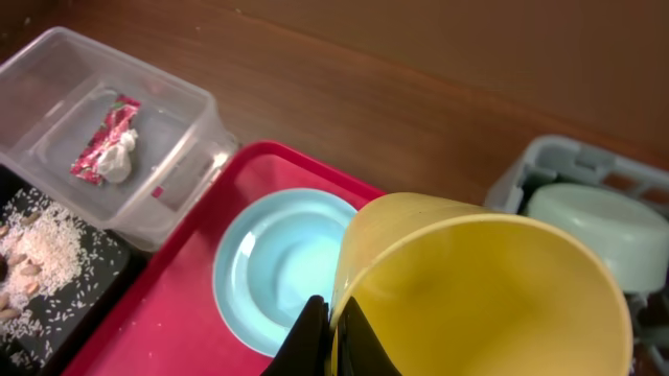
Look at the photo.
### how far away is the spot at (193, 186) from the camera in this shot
Its depth is about 41.2 cm.

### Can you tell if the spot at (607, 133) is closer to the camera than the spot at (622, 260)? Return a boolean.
False

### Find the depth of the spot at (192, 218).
Looks like 42.2 cm.

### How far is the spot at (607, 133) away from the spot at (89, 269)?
Estimated: 67.2 cm.

